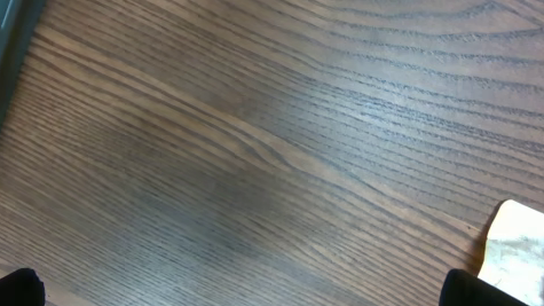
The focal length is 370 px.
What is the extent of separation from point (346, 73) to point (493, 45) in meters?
0.09

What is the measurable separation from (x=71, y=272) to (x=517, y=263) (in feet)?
0.94

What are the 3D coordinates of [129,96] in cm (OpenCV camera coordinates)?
(-9.1, -3.6, 23.1)

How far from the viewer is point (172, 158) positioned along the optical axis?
0.24 meters

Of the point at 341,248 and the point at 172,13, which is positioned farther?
the point at 341,248

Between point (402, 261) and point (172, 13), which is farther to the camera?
point (402, 261)

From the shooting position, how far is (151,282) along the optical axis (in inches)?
9.72

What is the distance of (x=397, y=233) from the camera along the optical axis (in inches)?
9.65

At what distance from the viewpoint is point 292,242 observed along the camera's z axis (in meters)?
0.24

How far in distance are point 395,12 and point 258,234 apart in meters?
0.16

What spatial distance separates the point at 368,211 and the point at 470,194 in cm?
6.3

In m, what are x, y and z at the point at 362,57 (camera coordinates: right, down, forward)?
(0.054, -0.057, 0.231)

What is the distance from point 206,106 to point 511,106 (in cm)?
18.4

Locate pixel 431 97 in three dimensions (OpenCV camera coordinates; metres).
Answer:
(0.095, -0.033, 0.235)

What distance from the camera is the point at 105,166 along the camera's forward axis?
0.24 m

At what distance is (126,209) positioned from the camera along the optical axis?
0.787 feet

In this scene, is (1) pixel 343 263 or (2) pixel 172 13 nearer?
(2) pixel 172 13

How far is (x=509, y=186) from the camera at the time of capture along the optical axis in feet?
0.80

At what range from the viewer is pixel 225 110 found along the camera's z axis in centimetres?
23.3

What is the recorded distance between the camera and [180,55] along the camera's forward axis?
0.750 feet

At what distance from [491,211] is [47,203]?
0.29 metres
